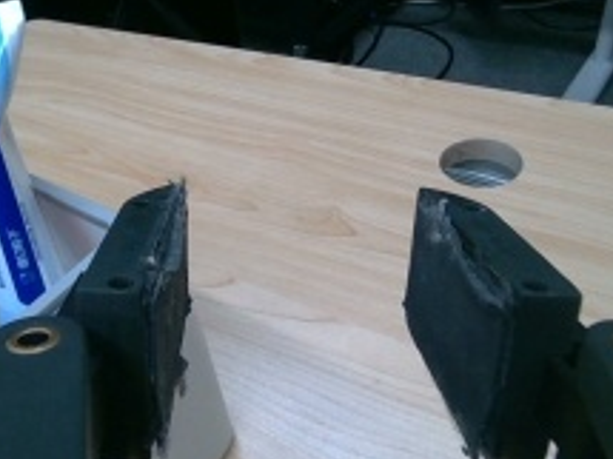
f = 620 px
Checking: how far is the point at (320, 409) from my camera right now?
The distance from the camera to the point at (320, 409) comes out to 29.0 cm.
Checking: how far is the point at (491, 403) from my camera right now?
The distance from the camera to the point at (491, 403) comes out to 8.0 cm.
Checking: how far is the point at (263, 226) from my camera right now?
The distance from the camera to the point at (263, 226) comes out to 38.2 cm.
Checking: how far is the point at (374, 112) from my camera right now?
The distance from the camera to the point at (374, 112) comes out to 45.4 cm.
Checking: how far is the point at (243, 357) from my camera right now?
The distance from the camera to the point at (243, 357) comes out to 31.4 cm.
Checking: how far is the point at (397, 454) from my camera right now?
The distance from the camera to the point at (397, 454) comes out to 27.1 cm.
